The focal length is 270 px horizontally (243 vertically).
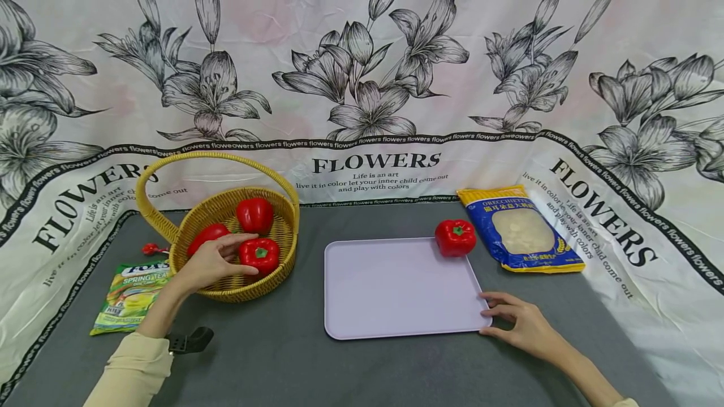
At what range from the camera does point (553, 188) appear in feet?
2.25

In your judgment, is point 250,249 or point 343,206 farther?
point 343,206

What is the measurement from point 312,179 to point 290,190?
0.21m

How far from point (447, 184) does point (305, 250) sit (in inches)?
16.06

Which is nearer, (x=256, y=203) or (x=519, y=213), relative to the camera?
(x=256, y=203)

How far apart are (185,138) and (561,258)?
0.80 metres

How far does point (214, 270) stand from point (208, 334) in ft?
0.33

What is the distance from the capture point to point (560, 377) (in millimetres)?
445

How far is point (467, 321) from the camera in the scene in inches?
19.31

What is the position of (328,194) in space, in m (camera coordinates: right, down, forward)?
(-0.070, -0.027, 0.688)

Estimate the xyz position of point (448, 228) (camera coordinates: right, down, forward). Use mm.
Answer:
(185, 55, 552)

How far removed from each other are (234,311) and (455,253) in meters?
0.45

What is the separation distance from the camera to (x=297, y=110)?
51.9cm

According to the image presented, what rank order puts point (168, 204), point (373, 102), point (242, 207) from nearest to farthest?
point (373, 102), point (242, 207), point (168, 204)

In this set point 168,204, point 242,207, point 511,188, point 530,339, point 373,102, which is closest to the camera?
point 530,339

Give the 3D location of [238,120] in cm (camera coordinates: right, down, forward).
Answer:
(-22.5, -17.6, 52.3)

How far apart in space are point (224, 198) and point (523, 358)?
66.9 cm

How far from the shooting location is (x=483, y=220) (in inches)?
25.37

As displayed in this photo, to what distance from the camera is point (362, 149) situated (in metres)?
0.61

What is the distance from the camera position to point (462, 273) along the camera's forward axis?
0.57 metres

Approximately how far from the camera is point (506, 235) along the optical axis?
0.62 metres

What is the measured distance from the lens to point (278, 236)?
61.2 cm
